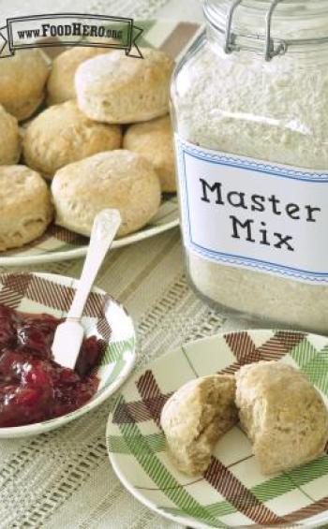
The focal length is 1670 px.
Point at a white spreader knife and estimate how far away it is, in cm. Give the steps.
Position in the image: (86, 281)
Edge pixels: (60, 363), (111, 210)
Span in pixels = sqrt((111 - 60)^2 + (363 - 210)^2) = 161 px
True span ≈ 9.8 cm
Depth = focal length * true span / span in pixels = 1670 * 9.8 / 161 = 101.7 cm
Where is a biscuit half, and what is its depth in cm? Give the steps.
Position in the image: (199, 420)
Edge pixels: (178, 468), (218, 374)
Span in pixels = sqrt((218 - 178)^2 + (468 - 374)^2) = 102 px
True span ≈ 5.6 cm
Depth = focal length * true span / span in pixels = 1670 * 5.6 / 102 = 91.7 cm
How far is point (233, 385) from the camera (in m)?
0.93
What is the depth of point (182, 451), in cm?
90.6
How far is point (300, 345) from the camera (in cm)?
97.8
